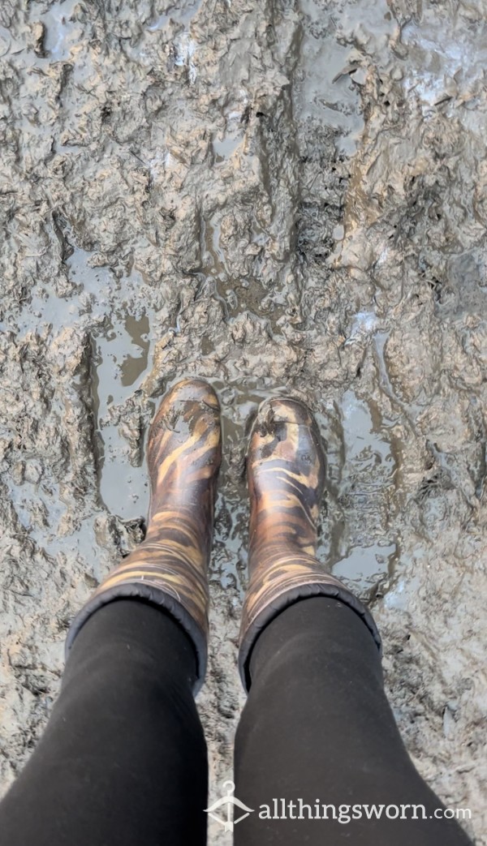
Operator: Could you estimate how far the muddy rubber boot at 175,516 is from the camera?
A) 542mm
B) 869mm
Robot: B
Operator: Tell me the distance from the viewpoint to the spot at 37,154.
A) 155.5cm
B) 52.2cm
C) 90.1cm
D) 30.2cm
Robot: C
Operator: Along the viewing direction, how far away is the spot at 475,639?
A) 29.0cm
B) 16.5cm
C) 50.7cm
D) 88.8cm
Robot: D
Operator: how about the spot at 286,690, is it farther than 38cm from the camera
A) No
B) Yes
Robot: B
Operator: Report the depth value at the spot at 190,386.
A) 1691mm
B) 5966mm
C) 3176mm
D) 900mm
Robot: D
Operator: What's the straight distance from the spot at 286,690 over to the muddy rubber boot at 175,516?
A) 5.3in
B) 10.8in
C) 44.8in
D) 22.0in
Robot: B
